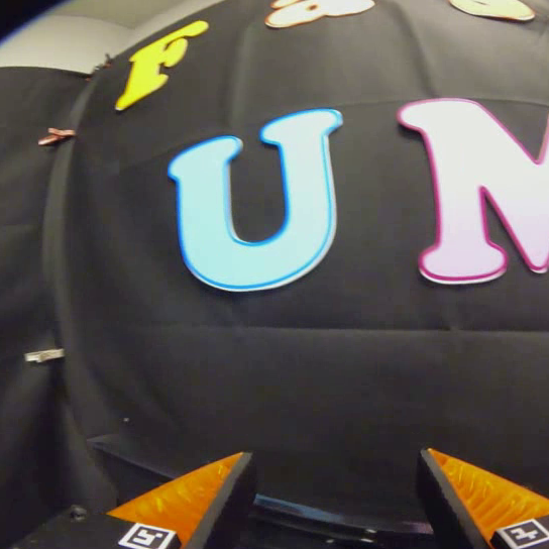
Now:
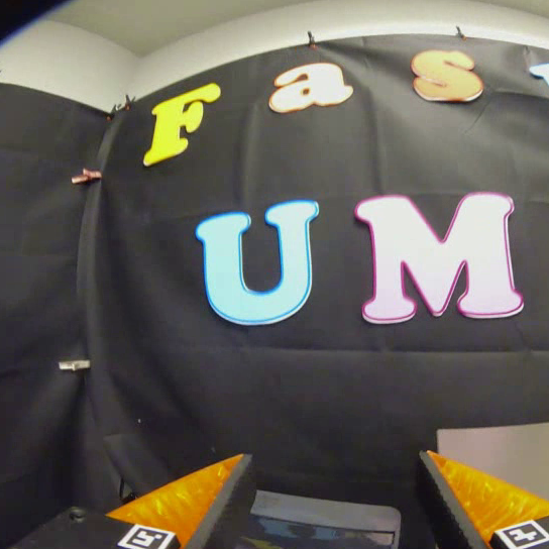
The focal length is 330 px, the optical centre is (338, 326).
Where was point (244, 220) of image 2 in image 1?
[232, 144]
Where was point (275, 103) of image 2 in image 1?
[273, 21]
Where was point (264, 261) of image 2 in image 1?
[262, 196]
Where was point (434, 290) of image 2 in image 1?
[533, 232]
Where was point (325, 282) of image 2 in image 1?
[357, 220]
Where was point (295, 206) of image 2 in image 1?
[305, 117]
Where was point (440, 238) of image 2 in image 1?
[534, 157]
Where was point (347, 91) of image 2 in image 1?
[367, 3]
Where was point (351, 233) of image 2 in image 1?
[395, 147]
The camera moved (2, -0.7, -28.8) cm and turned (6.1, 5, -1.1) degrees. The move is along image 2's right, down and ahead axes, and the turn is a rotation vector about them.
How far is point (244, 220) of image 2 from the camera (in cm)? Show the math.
Match in image 1: (232, 144)
Lens distortion: too large to triangulate
Depth ≈ 78.4 cm
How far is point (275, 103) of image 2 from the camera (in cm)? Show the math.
Match in image 1: (273, 21)
Lens distortion: too large to triangulate
Depth ≈ 74.6 cm
